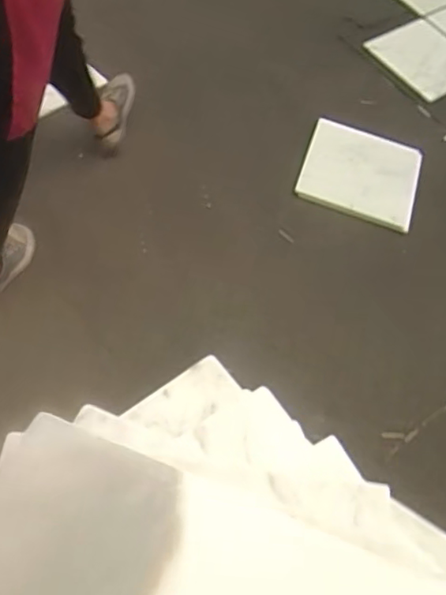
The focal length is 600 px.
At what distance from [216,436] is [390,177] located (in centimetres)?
118.7

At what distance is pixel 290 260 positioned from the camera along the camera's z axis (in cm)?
147.1

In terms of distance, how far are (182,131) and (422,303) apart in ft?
2.840

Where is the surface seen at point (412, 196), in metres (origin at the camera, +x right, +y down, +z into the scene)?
(0.481, -0.255, 1.528)

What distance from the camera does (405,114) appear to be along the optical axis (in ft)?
5.564

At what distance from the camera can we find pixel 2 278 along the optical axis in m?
1.279

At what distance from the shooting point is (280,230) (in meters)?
1.502

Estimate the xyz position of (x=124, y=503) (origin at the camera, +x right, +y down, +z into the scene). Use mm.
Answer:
(-60, 125, 367)

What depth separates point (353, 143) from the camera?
157.8cm

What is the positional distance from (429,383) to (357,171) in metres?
0.566

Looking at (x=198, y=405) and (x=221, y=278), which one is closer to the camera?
(x=198, y=405)

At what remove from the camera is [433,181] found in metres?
1.605

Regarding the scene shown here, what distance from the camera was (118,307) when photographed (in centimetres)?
141.0

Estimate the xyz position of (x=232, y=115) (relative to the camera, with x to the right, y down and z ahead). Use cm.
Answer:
(2.8, -53.7, 177.4)

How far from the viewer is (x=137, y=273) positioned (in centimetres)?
144.6

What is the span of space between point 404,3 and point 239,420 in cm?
176.8

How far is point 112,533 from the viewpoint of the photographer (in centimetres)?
35.0

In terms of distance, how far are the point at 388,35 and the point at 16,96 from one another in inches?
52.72

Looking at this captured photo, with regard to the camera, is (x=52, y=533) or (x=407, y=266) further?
(x=407, y=266)

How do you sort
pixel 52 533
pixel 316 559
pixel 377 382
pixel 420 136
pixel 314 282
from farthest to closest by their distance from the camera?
1. pixel 420 136
2. pixel 314 282
3. pixel 377 382
4. pixel 316 559
5. pixel 52 533

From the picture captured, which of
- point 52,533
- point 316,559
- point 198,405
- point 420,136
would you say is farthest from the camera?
point 420,136

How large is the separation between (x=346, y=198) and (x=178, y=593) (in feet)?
4.225

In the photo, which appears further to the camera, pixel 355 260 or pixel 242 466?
pixel 355 260
